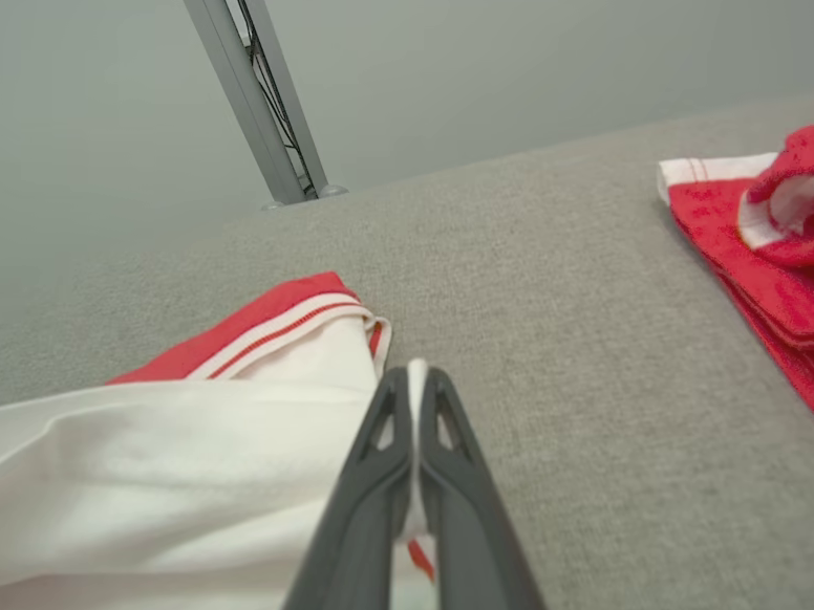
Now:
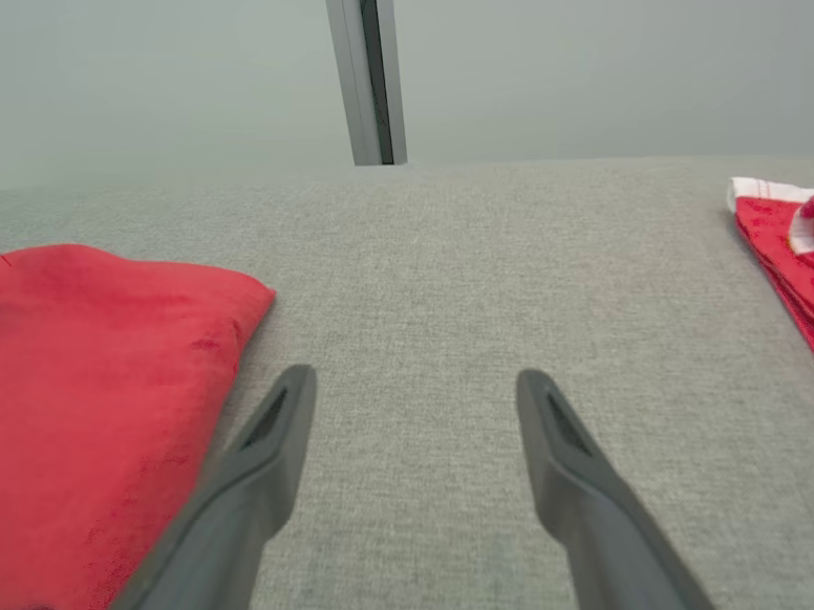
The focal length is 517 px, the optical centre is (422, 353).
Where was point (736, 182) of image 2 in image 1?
[666, 168]
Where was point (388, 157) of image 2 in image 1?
[309, 187]
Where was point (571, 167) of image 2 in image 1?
[480, 174]
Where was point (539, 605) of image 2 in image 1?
out of view
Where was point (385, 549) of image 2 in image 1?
out of view
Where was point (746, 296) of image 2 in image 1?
[699, 319]
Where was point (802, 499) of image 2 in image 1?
out of view
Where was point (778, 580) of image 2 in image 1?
out of view
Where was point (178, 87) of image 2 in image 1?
[65, 155]
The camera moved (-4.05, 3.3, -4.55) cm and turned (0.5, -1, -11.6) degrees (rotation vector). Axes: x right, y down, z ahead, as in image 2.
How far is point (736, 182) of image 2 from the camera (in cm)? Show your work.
Match in image 1: (666, 168)
Lens distortion: small
With the camera's turn undone = (666, 168) rotated by (-0.5, 1, 11.6) degrees = (709, 225)
Parallax in y = 225 - 182 = 43 px
Pixels from centre = 225 - 353 = -128 px
Depth = (focal length * move down - pixels from centre * move ahead) / parallax = (517 * 3.3 - (-128) * (-4.55)) / 43 = (1706.1 - 582.4) / 43 = 1123.7 / 43 = 26.1 cm
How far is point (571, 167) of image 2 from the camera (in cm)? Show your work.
Match in image 1: (480, 174)
Lens distortion: small
With the camera's turn undone = (480, 174) rotated by (-0.5, 1, 11.6) degrees = (523, 195)
Parallax in x = 523 - 571 = -48 px
Pixels from centre = 523 - 422 = 101 px
Depth = (focal length * move right - pixels from centre * move ahead) / parallax = (517 * (-4.05) - 101 * (-4.55)) / (-48) = (-2093.85 - (-459.55)) / (-48) = -1634.3 / (-48) = 34.0 cm
